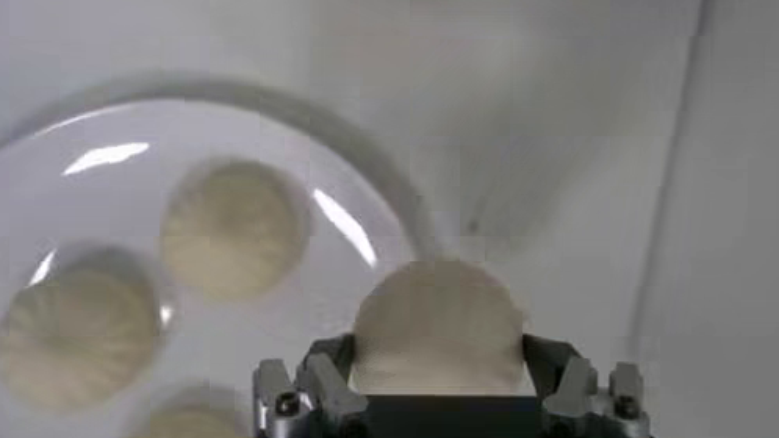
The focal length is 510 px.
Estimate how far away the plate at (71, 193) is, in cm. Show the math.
Real size ≈ 19.3 cm
Opposite edges: (24, 138), (178, 400)
Size in the image = √((178 − 24)² + (400 − 138)²) = 304 px
Depth = focal length × real size / size in the image = 510 × 19.3 / 304 = 32.4 cm
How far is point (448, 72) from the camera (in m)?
0.397
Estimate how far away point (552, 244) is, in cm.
42.1
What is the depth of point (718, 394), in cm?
31.0
